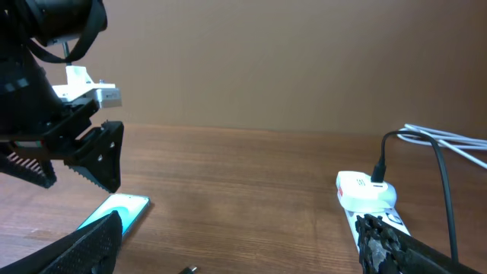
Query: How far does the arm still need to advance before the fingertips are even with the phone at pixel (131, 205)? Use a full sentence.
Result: The approach-axis offset between the TCP and the phone at pixel (131, 205) is 21.7 cm.
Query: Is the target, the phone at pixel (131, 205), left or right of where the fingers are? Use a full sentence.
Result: To bring the tool in line with the phone at pixel (131, 205), nudge it left.
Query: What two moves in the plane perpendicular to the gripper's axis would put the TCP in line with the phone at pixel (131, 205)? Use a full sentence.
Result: Aligning the claw with the phone at pixel (131, 205) in the gripper's own frame takes 16.5 cm to the left and 17.3 cm down.
